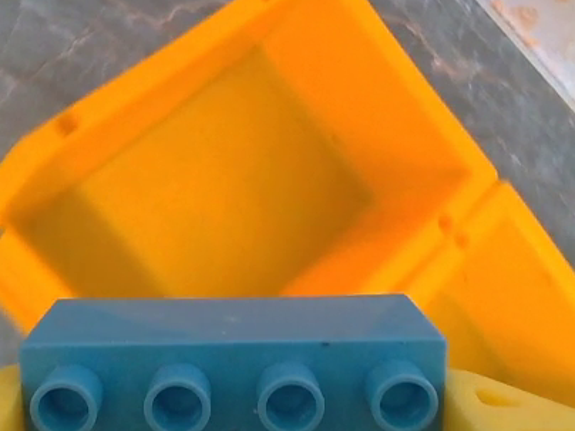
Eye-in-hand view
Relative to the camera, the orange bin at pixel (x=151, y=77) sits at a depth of 18.5 cm.
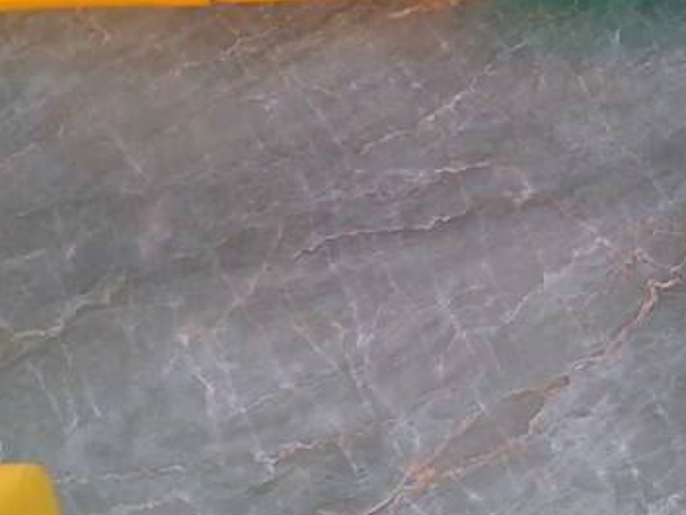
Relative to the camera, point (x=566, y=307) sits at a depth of 31.2 cm.
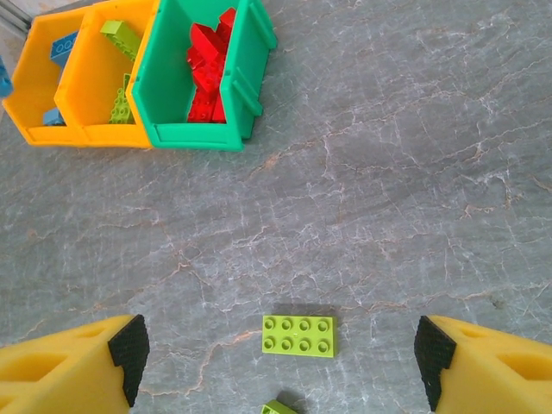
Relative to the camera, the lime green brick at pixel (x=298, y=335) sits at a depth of 28.6 cm.
